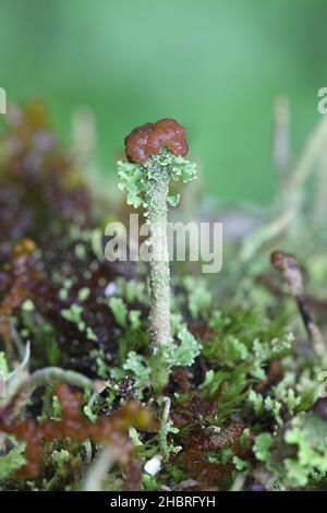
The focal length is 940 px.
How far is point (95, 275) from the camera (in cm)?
9.9
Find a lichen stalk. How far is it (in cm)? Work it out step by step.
Location: (159, 254)
Endpoints: (157, 163), (159, 344)
Apparent size = sqrt((159 - 157)**2 + (344 - 163)**2) = 181 px
True size ~ 1.6 cm
Depth = focal length * true size / apparent size = 940 * 1.6 / 181 = 8.3 cm
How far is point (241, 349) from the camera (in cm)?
9.0
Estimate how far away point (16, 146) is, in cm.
12.1
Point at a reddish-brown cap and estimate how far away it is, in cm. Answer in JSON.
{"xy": [156, 140], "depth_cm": 7.8}
